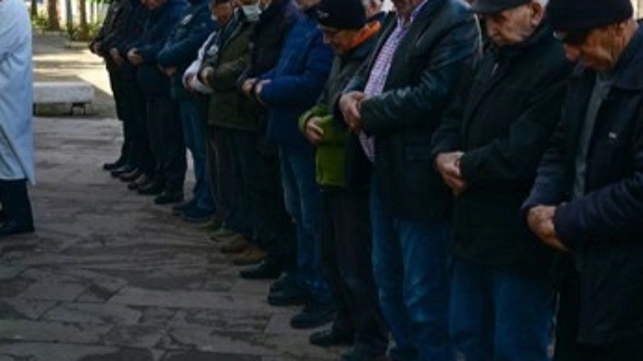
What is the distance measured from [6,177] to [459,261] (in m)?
4.50

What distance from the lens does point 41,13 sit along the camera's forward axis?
46823 millimetres

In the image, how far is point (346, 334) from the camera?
5.22 meters

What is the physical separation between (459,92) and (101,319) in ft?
8.92

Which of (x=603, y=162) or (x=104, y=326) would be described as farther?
(x=104, y=326)

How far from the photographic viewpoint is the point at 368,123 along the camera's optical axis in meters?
4.17

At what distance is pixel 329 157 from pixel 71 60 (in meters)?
21.2

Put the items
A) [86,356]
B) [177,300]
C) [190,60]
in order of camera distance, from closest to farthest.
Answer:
[86,356] → [177,300] → [190,60]

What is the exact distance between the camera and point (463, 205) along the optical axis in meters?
3.55

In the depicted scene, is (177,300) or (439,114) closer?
(439,114)

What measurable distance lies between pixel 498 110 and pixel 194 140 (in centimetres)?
498

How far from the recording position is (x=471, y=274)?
362 centimetres

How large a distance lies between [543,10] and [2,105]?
15.6 feet

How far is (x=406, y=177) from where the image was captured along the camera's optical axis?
4070 millimetres

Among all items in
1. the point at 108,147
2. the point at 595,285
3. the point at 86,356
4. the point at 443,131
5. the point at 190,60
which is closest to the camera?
the point at 595,285

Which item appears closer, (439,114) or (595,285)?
(595,285)

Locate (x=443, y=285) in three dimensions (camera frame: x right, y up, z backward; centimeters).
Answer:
(52, -45, -413)

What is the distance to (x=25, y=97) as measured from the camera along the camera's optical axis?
719 cm

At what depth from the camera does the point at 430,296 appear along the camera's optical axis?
410cm

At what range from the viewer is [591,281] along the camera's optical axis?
289 centimetres

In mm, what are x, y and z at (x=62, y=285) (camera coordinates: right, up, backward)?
(-1600, -648, -6248)

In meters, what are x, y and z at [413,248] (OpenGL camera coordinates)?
(0.39, -0.29, -4.11)

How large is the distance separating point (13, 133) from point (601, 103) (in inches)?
201
